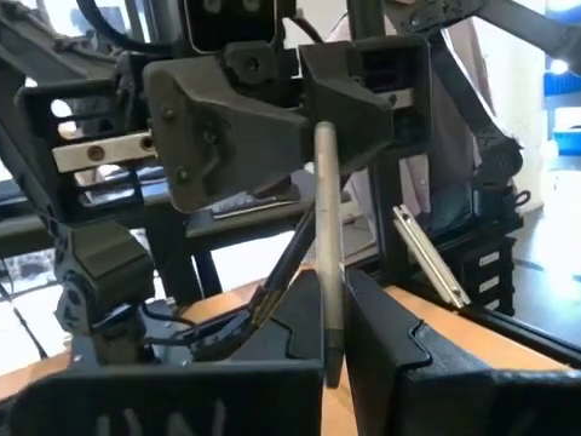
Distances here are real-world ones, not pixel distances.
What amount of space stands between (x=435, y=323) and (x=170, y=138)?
385 millimetres

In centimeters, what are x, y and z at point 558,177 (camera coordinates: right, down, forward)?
(231.1, -35.0, 328.5)

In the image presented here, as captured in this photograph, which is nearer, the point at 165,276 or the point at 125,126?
the point at 125,126

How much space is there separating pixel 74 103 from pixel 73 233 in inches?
9.55

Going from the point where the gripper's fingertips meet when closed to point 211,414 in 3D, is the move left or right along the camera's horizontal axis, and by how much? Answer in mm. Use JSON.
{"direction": "left", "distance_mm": 21}

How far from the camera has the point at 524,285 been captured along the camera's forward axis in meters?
2.009

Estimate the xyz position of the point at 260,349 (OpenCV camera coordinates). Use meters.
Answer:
(-0.005, 0.021, 0.063)

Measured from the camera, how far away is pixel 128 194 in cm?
18.9

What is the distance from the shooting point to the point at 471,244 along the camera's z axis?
23.89 inches

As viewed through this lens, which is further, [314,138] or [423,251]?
[423,251]

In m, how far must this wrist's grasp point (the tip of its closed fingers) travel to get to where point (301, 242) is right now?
0.364

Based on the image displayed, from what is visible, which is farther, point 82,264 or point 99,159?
point 82,264

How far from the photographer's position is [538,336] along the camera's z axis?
0.388 m

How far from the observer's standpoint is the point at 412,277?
21.36 inches

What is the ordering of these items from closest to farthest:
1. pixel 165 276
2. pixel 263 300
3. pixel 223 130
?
1. pixel 223 130
2. pixel 263 300
3. pixel 165 276

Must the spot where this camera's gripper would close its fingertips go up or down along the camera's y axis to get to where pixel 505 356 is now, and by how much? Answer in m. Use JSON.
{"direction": "down", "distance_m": 0.114}

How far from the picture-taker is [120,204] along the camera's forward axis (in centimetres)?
18.4

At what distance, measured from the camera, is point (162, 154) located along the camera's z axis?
0.166 m

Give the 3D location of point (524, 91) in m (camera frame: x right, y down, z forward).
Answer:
(1.595, -0.862, 2.609)

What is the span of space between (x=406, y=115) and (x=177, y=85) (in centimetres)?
12.7

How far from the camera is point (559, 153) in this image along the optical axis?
3.231 meters

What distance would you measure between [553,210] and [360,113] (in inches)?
135.36

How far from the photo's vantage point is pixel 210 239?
79.8 cm

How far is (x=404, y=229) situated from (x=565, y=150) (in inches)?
137.27

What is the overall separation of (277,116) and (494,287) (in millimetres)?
618

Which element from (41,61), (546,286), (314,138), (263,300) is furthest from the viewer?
(546,286)

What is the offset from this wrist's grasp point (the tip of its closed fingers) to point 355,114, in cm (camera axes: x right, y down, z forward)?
(1.0, -5.8, 3.4)
